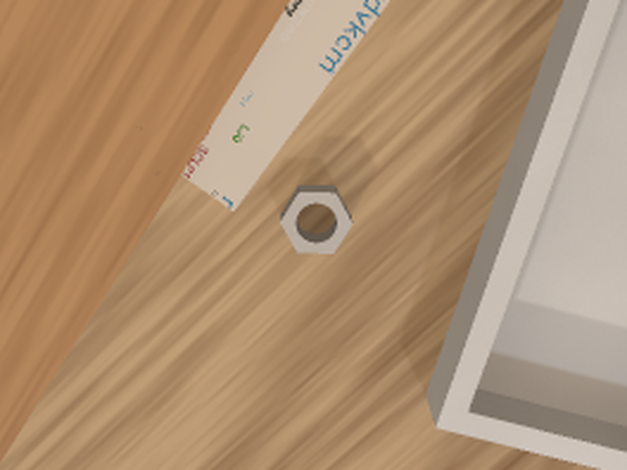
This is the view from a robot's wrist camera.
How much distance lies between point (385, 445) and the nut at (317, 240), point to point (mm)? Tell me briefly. Around 79 millimetres, point to point.
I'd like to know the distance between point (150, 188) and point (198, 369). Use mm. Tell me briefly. Best guess: 64 millimetres.
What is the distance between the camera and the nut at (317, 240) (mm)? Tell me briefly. 291 millimetres, roughly.
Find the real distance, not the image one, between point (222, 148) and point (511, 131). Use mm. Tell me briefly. Around 89 millimetres, point to point.
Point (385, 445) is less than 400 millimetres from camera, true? Yes.
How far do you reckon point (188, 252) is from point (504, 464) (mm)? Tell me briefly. I'd say 130 millimetres.
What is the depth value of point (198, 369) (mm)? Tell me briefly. Approximately 311 millimetres.
